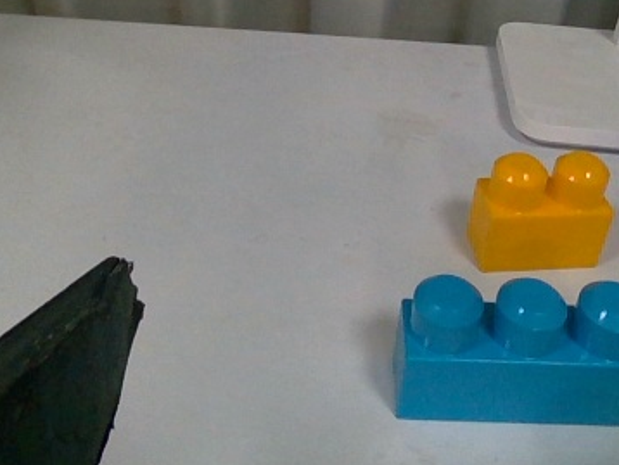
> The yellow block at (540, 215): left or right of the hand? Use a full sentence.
Relative to my fingers, the yellow block at (540, 215) is on my right.
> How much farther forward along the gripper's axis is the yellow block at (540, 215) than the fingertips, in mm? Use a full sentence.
The gripper's remaining advance to be level with the yellow block at (540, 215) is 200 mm.
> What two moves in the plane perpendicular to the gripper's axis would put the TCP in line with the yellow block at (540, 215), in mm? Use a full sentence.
To line the gripper up with the yellow block at (540, 215) in its own frame, it should move 84 mm to the right and 128 mm down.
